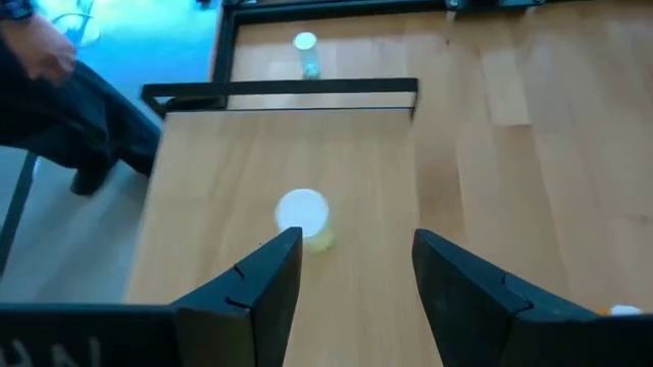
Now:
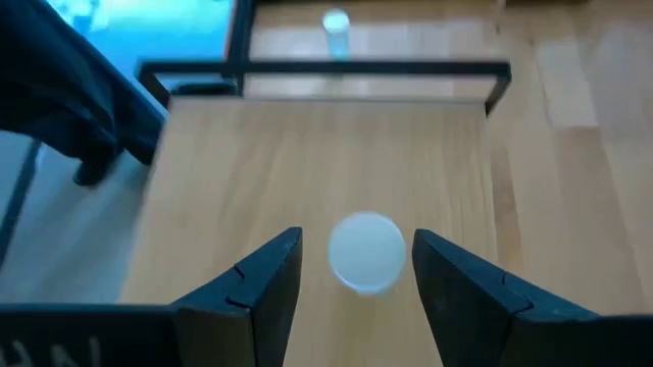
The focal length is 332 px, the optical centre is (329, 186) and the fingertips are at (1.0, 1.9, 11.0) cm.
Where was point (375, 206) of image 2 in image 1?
[329, 194]
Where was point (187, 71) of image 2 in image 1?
[179, 89]
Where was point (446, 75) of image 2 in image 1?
[379, 89]
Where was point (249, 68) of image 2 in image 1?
[231, 90]
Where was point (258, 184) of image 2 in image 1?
[238, 179]
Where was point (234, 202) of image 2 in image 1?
[217, 196]
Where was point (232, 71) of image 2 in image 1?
[216, 89]
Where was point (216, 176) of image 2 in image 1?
[206, 175]
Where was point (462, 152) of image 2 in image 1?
[395, 149]
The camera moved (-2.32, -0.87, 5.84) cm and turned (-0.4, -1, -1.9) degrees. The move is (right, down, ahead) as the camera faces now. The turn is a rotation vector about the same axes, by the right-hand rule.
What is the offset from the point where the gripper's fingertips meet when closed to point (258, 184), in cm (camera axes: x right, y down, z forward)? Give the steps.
Match in image 1: (238, 179)
Lens distortion: small, but the point shifts too little to triangulate reliably
Depth by eye ~ 19.8 cm
Right of the camera = (x - centre x) * depth / focal length = (258 - 329) * 19.8 / 332 = -4.2 cm
Down from the camera = (y - centre y) * depth / focal length = (184 - 186) * 19.8 / 332 = -0.1 cm
From the fingertips = (right, down, depth) - fingertips = (-4.2, -0.1, 19.8) - (1.0, 1.9, 11.0) = (-5.2, -2.0, 8.8) cm
If I closed now, would that point be between the fingertips? no
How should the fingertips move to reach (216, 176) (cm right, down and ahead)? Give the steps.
Match in image 1: (206, 175)
Lens distortion: small
Without the rotation = (206, 175) rotated by (0.4, 1, 1.9) degrees = (213, 169)
Parallax in y = 169 - 176 = -7 px, too small to triangulate
Depth by eye ~ 20.2 cm
Right of the camera = (x - centre x) * depth / focal length = (216 - 329) * 20.2 / 332 = -6.9 cm
Down from the camera = (y - centre y) * depth / focal length = (176 - 186) * 20.2 / 332 = -0.6 cm
From the fingertips = (right, down, depth) - fingertips = (-6.9, -0.6, 20.2) - (1.0, 1.9, 11.0) = (-7.9, -2.5, 9.2) cm
If I closed now, would that point be between the fingertips? no
